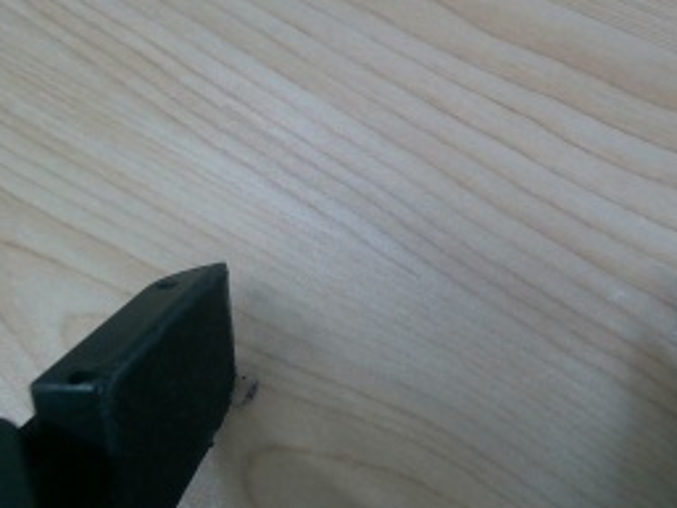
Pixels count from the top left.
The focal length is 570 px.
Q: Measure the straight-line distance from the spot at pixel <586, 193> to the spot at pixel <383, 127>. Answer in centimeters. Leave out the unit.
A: 4.7
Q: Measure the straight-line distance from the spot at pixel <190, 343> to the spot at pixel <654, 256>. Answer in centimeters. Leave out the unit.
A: 8.8
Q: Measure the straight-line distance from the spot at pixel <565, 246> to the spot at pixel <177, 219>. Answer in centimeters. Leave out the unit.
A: 8.0
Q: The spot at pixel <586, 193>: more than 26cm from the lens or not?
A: nope
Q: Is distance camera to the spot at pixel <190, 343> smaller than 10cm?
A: yep
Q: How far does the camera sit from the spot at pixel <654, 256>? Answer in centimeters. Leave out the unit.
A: 10.8
